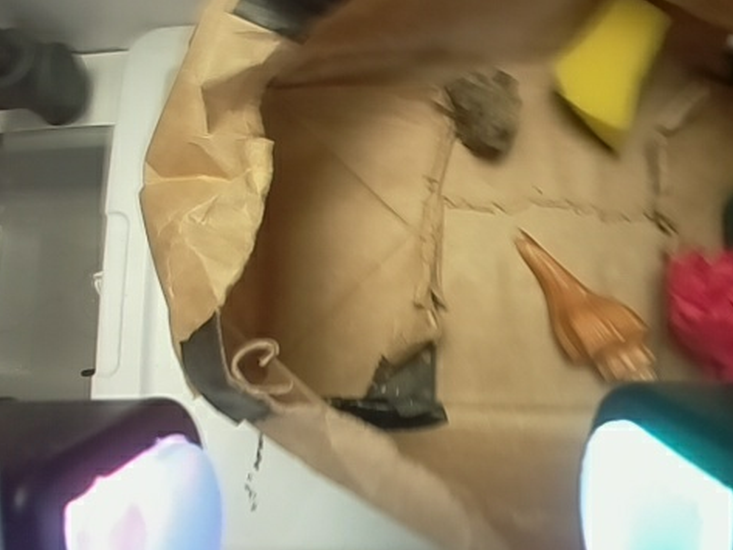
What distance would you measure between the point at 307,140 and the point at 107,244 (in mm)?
119

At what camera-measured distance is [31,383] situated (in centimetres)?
34.3

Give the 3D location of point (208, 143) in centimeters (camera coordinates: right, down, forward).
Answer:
(-4.7, -3.9, 15.2)

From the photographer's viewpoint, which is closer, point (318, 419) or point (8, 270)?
point (318, 419)

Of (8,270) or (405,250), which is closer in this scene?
(405,250)

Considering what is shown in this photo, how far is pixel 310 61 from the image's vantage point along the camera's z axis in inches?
9.69

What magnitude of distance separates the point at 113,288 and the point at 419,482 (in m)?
0.209

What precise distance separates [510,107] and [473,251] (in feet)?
0.220

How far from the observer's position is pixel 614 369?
208 millimetres

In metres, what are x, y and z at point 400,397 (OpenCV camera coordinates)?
(0.015, 0.054, 0.226)

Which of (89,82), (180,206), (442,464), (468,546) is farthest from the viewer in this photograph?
(89,82)

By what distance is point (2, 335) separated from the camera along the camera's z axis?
0.348 m

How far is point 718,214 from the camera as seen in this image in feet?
0.745

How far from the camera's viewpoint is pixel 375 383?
230 mm

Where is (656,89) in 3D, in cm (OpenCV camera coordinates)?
(14.0, -8.9, 23.3)

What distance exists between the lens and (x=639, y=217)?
232 millimetres

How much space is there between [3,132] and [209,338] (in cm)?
27.4

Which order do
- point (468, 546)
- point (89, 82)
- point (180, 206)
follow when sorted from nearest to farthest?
point (468, 546)
point (180, 206)
point (89, 82)

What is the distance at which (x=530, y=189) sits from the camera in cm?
23.9

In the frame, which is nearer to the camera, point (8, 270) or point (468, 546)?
point (468, 546)

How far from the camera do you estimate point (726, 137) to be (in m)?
0.230

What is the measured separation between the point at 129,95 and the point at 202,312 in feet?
0.661

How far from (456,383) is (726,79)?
196mm
